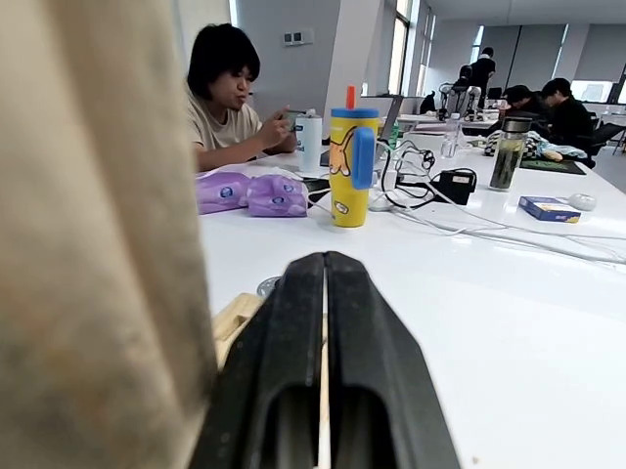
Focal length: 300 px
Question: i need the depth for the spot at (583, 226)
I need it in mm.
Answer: 586mm.

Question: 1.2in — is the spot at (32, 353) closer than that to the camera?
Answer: No.

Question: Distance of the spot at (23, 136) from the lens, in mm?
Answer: 52mm.

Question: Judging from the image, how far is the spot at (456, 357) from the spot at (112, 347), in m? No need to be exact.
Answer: 0.29m.

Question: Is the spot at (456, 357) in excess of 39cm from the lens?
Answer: No.

